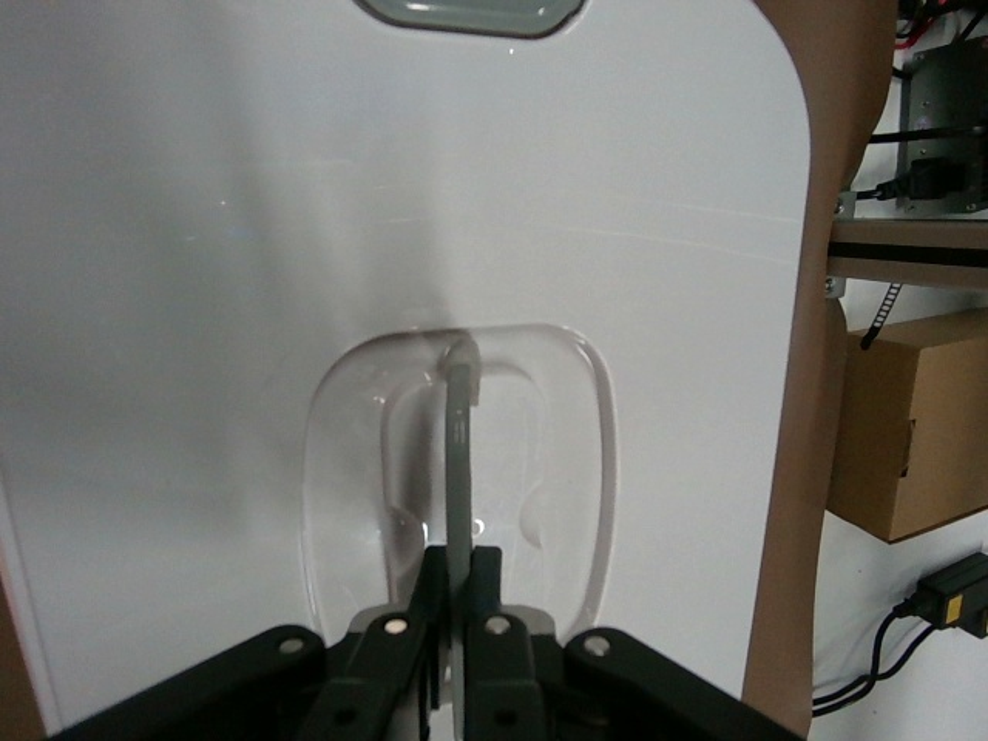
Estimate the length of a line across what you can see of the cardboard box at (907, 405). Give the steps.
Real size ≈ 17.7 cm
Edge pixels: (907, 323), (907, 536)
Apparent size = 536 - 323 = 213 px
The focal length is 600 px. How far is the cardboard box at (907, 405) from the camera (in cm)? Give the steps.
Depth = focal length * real size / apparent size = 600 * 17.7 / 213 = 49.9 cm
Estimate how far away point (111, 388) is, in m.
0.155
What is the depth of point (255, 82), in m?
0.150
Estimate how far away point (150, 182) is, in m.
0.147
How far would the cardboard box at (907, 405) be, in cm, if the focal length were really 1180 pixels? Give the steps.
Depth = focal length * real size / apparent size = 1180 * 17.7 / 213 = 98.1 cm
